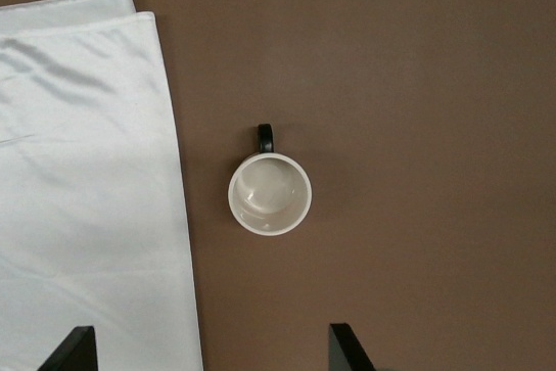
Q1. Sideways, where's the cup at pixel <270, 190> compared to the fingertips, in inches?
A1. right 2.2 in

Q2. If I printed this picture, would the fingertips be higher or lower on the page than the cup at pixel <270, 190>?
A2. lower

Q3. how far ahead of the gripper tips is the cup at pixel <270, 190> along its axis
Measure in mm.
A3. 369 mm

